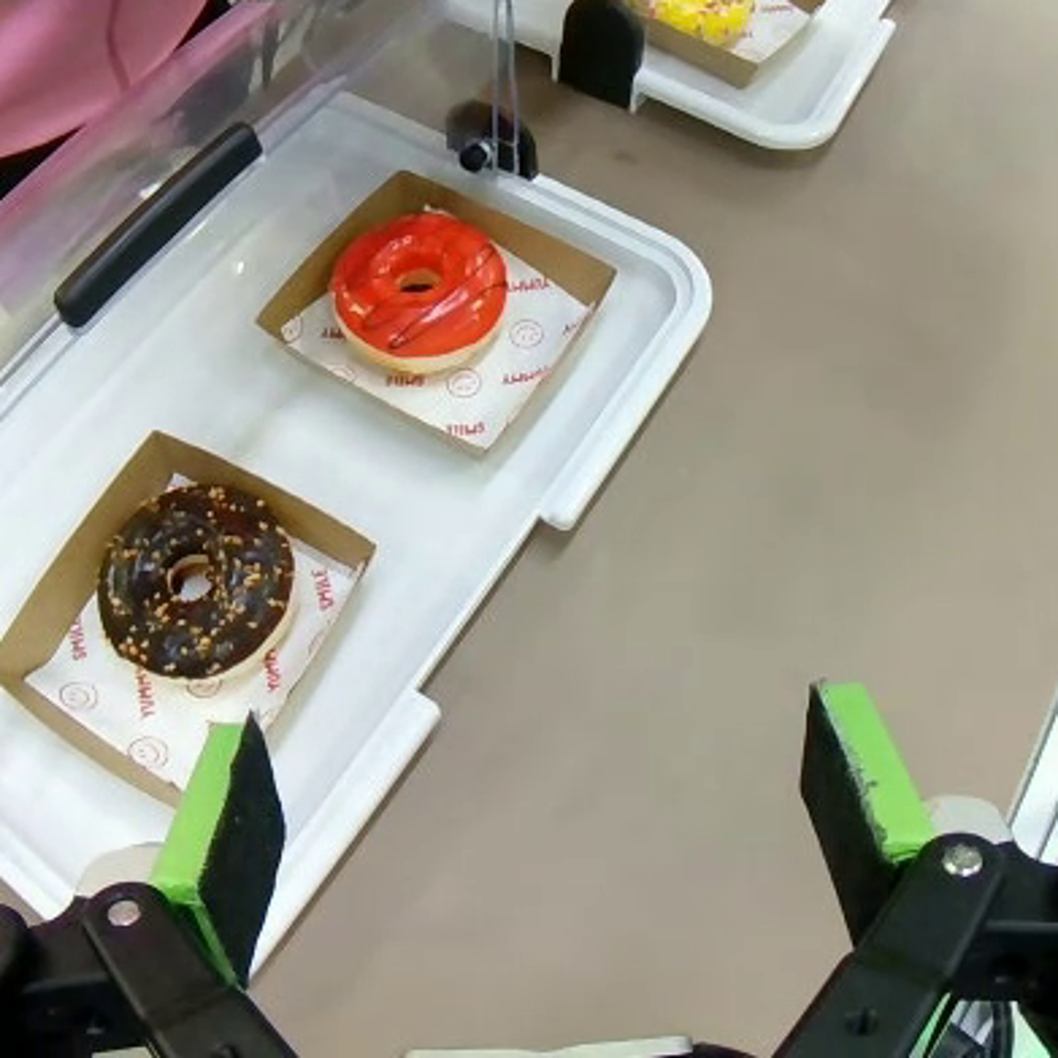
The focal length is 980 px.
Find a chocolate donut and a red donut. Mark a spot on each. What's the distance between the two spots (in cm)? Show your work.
Chocolate donut: pixel (209, 537), depth ≈ 41.9 cm
Red donut: pixel (420, 285), depth ≈ 50.3 cm
Gap in the image plane ≈ 15.0 cm
Depth gap = 50.3 - 41.9 = 8.4 cm
Straight-line distance = √(gap in the image plane² + depth gap²) = √(15.0² + 8.4²) = 17.2 cm
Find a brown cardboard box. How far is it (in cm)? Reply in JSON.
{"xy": [71, 583], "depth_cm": 41.9}
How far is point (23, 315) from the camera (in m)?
0.298
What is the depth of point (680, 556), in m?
0.463
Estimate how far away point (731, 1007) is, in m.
0.358
